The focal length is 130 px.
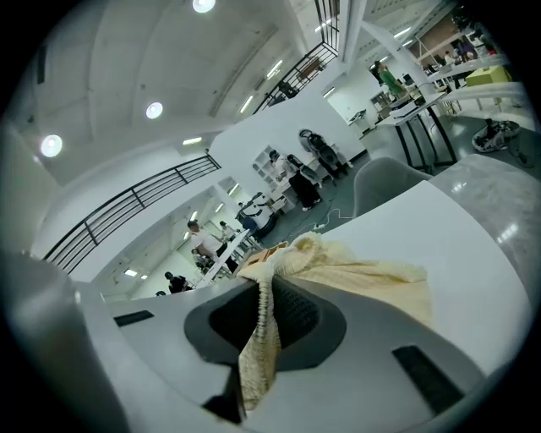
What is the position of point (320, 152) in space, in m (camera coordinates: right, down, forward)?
(1.231, -1.482, 2.812)

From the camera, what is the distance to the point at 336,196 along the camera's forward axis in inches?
87.55

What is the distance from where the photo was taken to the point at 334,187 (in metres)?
2.57

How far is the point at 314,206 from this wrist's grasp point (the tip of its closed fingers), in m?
2.58

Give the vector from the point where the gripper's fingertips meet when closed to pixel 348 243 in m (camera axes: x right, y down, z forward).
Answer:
(0.274, 0.051, 0.281)

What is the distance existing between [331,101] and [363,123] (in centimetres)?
152.0

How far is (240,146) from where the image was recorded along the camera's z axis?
12.144 ft

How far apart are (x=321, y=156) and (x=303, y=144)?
65.0cm

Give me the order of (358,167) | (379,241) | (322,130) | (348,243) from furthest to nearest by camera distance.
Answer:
(322,130), (358,167), (348,243), (379,241)

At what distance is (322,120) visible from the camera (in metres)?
2.77

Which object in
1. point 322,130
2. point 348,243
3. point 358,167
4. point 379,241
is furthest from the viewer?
point 322,130

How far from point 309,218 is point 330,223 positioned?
1.804 ft

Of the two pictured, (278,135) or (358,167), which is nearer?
(358,167)

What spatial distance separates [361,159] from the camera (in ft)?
8.79

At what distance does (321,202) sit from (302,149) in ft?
5.88

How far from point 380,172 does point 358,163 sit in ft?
9.05

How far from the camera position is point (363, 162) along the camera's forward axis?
2486mm

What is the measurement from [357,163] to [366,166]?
2.79 metres

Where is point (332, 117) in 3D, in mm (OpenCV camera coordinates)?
(1618, -2500, 2643)

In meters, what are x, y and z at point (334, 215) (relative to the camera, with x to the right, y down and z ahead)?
(1.001, 0.027, 1.866)

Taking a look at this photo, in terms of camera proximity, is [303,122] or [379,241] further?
[303,122]

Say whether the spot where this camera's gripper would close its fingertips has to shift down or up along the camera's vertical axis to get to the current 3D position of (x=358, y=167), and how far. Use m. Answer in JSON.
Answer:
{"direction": "up", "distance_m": 1.112}

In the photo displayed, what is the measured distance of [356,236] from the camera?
1.265 ft

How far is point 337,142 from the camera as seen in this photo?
291.6 cm

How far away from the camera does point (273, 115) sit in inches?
119.90

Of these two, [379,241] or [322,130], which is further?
[322,130]
